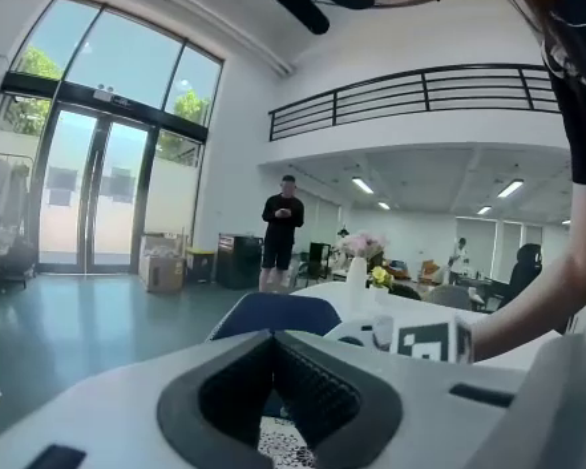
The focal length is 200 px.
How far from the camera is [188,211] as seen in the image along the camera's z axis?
3064 millimetres

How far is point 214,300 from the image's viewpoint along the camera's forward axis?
2.28 metres

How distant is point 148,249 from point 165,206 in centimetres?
83.1

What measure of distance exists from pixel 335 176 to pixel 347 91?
2070mm

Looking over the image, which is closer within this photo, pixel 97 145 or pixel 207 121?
pixel 97 145

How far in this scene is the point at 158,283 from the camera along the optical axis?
82.99 inches

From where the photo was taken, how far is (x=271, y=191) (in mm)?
4202

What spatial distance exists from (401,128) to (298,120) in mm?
1934

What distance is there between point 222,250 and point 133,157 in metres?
1.96

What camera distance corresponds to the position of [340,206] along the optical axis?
21.828 feet

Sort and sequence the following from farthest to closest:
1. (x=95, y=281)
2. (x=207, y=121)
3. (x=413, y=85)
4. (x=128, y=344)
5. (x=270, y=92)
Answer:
(x=270, y=92) > (x=207, y=121) > (x=413, y=85) > (x=95, y=281) > (x=128, y=344)

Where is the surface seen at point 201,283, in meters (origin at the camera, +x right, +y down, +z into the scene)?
(-1.367, 0.748, 2.765)

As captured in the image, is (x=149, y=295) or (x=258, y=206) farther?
(x=258, y=206)

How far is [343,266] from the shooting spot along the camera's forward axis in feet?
14.43

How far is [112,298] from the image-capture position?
160.0 cm

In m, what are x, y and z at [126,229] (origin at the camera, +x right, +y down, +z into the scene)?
(-2.385, -0.081, 2.324)

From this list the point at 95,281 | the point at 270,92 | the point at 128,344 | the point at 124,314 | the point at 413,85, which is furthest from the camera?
the point at 270,92

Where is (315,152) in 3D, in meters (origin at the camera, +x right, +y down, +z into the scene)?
(0.383, -1.337, 3.142)

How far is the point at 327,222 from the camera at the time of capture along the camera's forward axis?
6.42m

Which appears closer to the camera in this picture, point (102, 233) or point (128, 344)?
point (128, 344)

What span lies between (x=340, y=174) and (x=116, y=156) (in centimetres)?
440.3

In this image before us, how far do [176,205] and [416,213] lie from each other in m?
7.09

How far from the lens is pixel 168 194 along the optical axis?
276.5cm
